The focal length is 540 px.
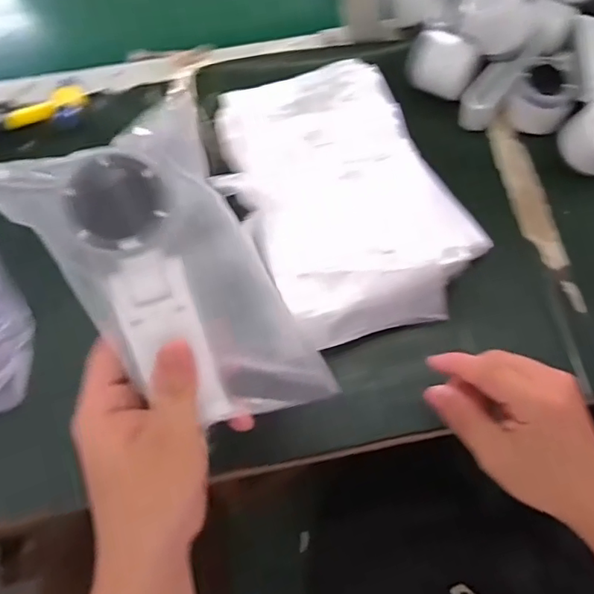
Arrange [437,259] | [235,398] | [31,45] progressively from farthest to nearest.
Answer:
[31,45], [437,259], [235,398]

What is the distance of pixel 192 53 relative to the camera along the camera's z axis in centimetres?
60.8

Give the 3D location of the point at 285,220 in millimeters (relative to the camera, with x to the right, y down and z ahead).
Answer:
(-7, -65, 452)

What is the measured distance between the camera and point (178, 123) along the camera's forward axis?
0.306 metres

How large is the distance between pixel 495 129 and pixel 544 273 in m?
0.161

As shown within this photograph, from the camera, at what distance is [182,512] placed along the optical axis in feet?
1.126

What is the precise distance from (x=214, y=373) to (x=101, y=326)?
0.067m

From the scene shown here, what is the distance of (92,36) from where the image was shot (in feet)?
7.009

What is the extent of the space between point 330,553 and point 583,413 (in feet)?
1.050

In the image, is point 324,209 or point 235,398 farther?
point 324,209

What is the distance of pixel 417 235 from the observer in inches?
16.97

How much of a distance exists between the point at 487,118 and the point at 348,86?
0.461ft

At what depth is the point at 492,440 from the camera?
0.336 m

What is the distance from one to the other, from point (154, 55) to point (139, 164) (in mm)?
390

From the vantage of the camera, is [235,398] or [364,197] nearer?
[235,398]

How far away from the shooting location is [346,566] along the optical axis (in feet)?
1.847

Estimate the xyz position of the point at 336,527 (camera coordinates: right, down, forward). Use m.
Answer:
(0.044, 0.227, 0.577)

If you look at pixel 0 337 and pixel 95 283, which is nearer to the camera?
pixel 95 283

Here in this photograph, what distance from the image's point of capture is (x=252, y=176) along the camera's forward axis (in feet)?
1.543

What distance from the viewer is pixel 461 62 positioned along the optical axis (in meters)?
0.485

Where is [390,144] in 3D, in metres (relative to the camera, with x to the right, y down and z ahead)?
(0.083, -0.135, 0.459)

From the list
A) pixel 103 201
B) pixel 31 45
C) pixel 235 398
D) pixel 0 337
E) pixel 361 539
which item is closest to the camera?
pixel 103 201

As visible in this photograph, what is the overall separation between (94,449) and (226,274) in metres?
0.115
